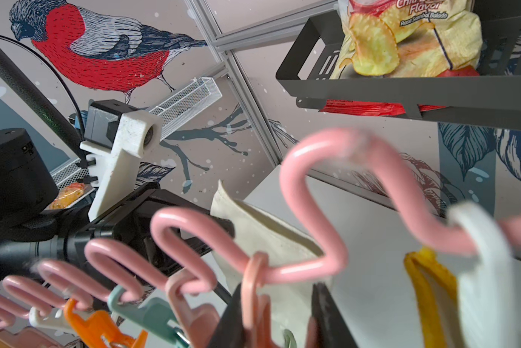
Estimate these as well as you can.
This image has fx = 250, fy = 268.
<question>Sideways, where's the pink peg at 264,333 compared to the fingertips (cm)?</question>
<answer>Should be 0.5 centimetres left.</answer>
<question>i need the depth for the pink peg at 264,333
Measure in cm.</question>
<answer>Roughly 7.9 centimetres from the viewpoint.</answer>
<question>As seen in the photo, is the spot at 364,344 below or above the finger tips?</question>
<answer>The spot at 364,344 appears below the finger tips in the photo.</answer>
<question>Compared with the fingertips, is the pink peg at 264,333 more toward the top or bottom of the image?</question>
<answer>The pink peg at 264,333 is nearer the bottom of the image than the fingertips.</answer>
